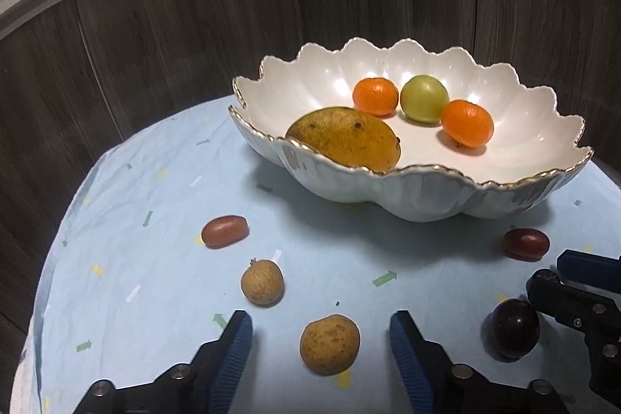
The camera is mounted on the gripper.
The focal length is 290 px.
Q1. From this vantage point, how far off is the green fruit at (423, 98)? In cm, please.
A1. Approximately 22.4 cm.

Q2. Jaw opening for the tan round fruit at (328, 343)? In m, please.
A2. Close to 0.027 m.

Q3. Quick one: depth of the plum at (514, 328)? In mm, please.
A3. The depth is 104 mm.

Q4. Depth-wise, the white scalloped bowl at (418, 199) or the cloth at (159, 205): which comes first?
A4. It's the white scalloped bowl.

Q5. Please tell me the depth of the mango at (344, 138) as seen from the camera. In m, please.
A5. It's roughly 0.162 m from the lens.

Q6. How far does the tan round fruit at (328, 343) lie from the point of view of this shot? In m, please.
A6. It's about 0.113 m away.

